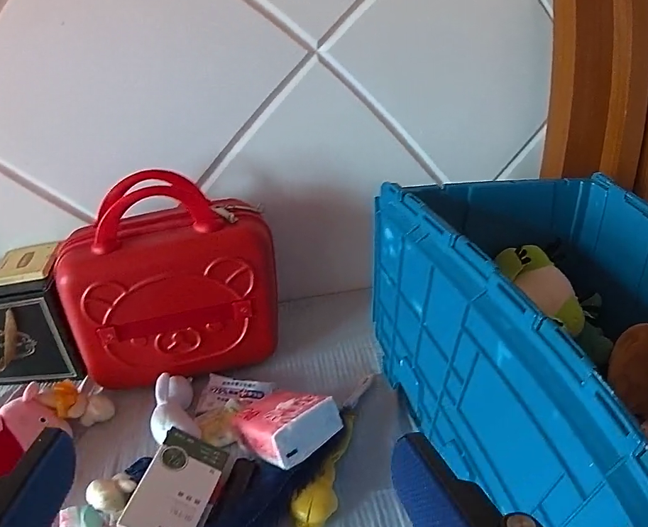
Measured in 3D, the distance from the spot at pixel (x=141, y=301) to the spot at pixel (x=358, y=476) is 0.350 m.
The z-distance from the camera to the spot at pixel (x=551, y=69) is 0.658 m.
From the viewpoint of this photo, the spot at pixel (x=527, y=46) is 0.688 m away.
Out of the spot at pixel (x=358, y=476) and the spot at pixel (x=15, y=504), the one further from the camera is the spot at pixel (x=358, y=476).
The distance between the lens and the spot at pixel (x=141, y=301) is 0.512 m.
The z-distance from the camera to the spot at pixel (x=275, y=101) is 0.625 m.
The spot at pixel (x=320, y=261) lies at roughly 0.785 m from the camera.
